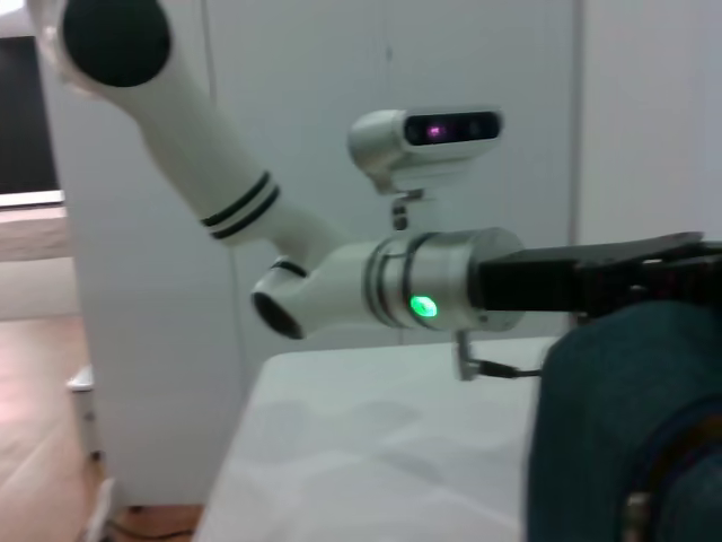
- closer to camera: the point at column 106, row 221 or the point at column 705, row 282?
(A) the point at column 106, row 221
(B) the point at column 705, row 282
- (B)
